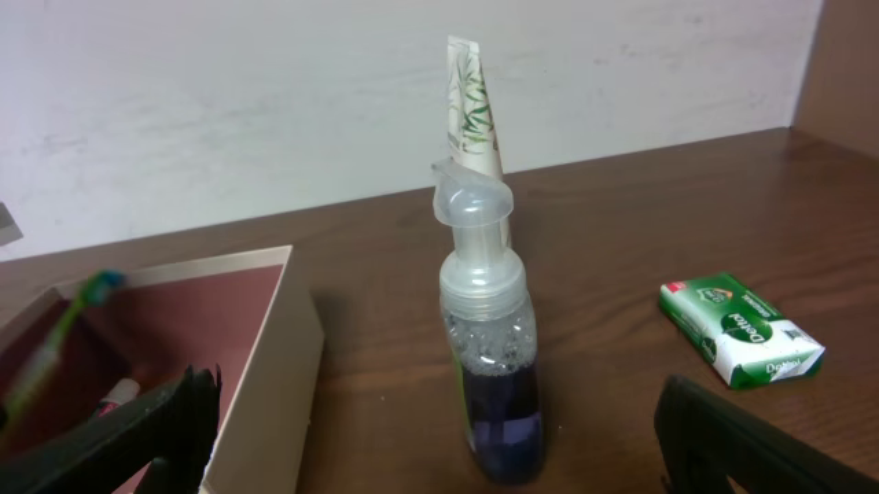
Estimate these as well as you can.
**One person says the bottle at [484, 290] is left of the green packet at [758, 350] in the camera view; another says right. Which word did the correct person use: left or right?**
left

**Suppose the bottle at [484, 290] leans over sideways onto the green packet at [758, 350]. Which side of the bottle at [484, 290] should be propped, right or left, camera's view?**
right

